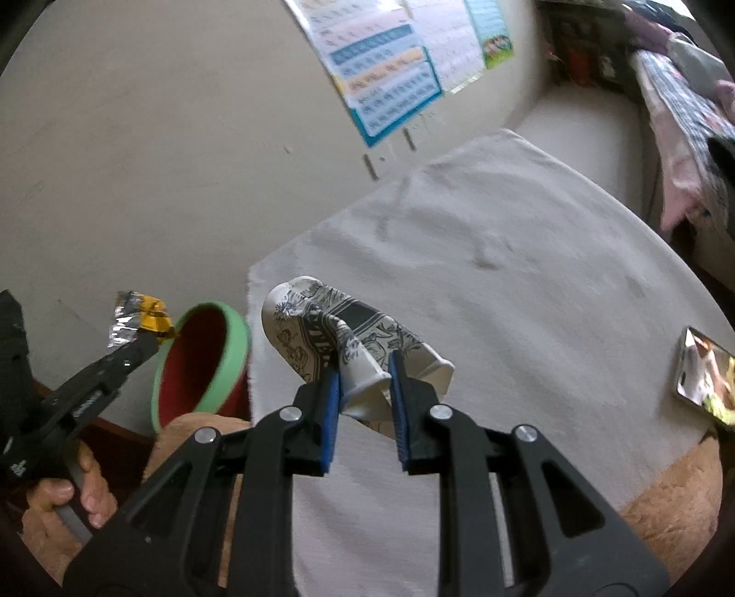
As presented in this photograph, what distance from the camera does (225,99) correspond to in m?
0.416

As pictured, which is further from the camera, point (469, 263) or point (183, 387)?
point (183, 387)

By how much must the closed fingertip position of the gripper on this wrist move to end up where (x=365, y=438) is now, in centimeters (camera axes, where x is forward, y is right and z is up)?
(10.3, -0.1, -10.1)

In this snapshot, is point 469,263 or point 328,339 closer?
point 328,339

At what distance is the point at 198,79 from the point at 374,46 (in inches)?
18.09

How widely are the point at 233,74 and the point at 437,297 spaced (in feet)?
1.861

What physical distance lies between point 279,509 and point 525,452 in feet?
0.199

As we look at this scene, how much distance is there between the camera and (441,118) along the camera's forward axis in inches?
31.68

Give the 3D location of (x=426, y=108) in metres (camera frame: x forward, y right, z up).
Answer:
(0.748, 0.191, 0.570)

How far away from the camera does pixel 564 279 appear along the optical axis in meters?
0.236

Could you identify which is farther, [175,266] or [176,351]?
[175,266]

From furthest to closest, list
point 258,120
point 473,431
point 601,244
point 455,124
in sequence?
1. point 455,124
2. point 258,120
3. point 601,244
4. point 473,431

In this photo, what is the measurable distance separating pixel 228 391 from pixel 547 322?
362 mm

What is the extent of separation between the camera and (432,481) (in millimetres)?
188

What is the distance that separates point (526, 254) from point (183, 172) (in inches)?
23.13

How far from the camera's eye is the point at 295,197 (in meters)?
0.625

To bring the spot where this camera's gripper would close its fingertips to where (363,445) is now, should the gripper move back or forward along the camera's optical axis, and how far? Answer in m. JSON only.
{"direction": "forward", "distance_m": 0.100}

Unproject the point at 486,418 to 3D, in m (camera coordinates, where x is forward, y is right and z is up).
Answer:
(0.203, 0.100, -0.108)

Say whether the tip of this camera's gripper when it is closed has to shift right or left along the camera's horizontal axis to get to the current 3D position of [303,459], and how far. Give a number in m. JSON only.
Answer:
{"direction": "left", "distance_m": 0.018}

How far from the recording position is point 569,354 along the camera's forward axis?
0.197m

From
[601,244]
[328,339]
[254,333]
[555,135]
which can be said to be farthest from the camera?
[555,135]

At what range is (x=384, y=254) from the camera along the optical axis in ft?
1.181

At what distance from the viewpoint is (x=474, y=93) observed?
857mm

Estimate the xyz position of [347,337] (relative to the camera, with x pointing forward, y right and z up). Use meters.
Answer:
(0.115, -0.008, -0.020)

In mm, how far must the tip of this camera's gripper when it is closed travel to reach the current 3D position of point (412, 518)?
165

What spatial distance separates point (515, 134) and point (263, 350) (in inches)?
21.14

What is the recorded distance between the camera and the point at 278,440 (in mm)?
64
